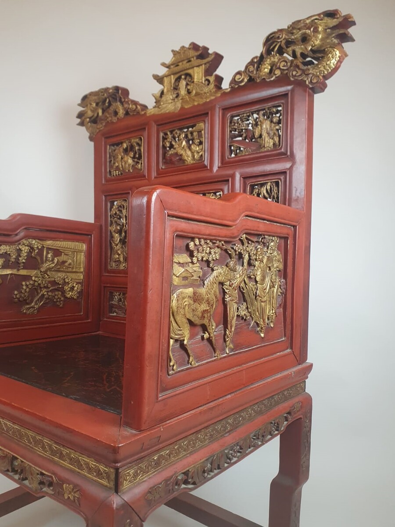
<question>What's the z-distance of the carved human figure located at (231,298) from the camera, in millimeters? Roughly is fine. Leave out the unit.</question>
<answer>1103</answer>
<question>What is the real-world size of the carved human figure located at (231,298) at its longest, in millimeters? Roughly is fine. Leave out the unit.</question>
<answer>136</answer>
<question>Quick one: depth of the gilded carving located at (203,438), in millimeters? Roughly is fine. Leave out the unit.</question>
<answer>1064</answer>
